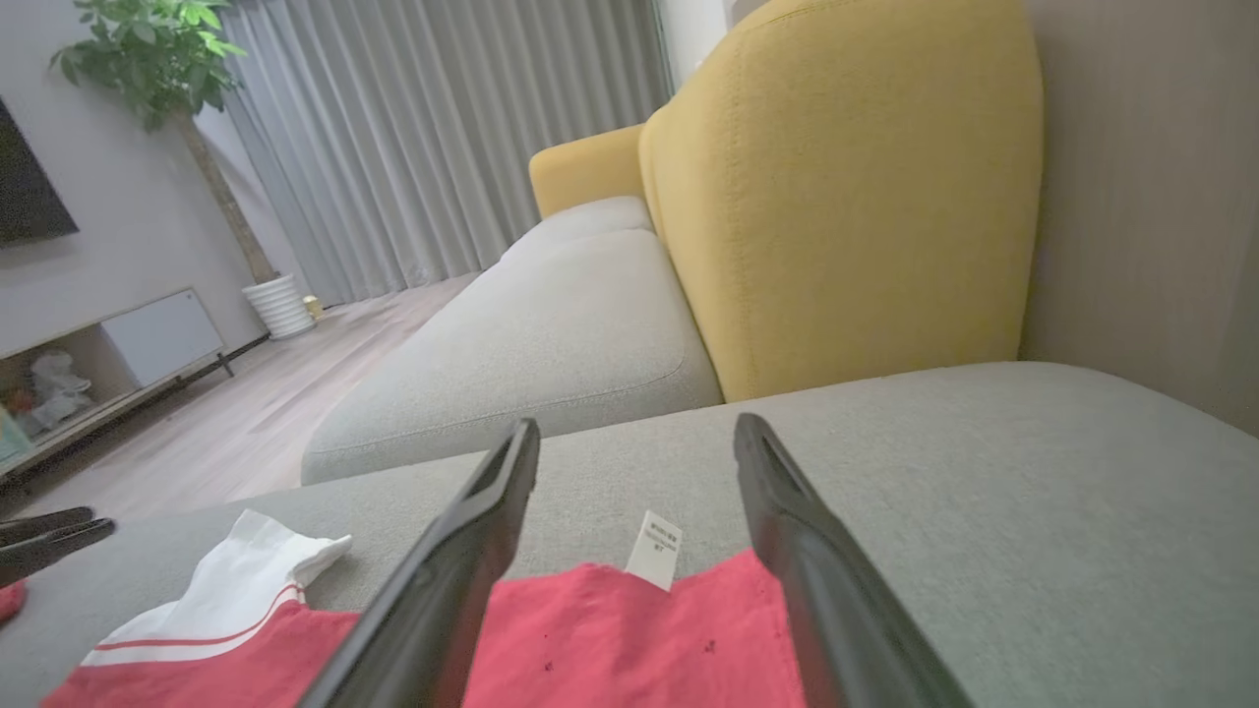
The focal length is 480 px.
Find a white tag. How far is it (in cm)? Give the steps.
Location: (658, 548)
Endpoints: (646, 581), (669, 522)
Span in the image = √((669 − 646)² + (581 − 522)²) = 63 px
Real span ≈ 3.1 cm
Distance = focal length × real span ÷ span in the image = 480 × 3.1 ÷ 63 = 23.6 cm
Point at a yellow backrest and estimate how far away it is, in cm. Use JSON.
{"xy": [846, 196], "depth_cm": 41.8}
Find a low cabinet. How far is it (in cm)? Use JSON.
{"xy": [128, 345], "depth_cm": 199.6}
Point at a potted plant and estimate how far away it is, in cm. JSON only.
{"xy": [148, 59], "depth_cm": 231.3}
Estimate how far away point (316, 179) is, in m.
3.38
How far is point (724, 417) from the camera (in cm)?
39.4
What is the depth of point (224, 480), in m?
1.40
